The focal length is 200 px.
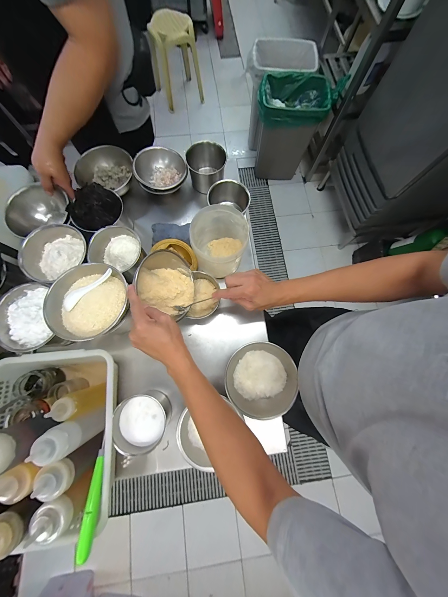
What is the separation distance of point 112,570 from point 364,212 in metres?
2.43

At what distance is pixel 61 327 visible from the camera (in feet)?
1.40

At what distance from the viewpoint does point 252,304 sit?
0.42 m

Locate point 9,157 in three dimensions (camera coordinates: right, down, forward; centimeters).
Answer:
(-149.8, -98.7, 139.7)

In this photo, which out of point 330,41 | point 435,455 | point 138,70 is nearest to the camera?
point 435,455

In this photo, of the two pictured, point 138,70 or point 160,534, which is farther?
point 160,534

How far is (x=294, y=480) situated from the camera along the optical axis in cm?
115.3

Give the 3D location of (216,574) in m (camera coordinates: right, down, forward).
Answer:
(-0.040, 1.477, 1.070)

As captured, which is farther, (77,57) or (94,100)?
(94,100)

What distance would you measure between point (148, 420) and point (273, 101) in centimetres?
164.0

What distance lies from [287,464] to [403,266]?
1.36 m

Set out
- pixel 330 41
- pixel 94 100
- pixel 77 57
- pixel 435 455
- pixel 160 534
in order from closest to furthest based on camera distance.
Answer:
pixel 435 455, pixel 77 57, pixel 94 100, pixel 160 534, pixel 330 41

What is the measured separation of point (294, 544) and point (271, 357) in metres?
0.34

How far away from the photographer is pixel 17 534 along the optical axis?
12.37 inches

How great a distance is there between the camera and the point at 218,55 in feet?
5.76

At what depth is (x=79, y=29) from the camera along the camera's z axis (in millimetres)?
400

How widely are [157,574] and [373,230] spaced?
231.6cm

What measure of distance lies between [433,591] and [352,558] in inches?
2.29

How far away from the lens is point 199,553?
3.600 feet

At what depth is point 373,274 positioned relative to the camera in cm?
35.6

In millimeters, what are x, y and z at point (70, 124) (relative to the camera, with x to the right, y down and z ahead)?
(-385, -436, 503)

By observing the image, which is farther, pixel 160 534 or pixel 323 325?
pixel 160 534

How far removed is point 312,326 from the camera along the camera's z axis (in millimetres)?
499
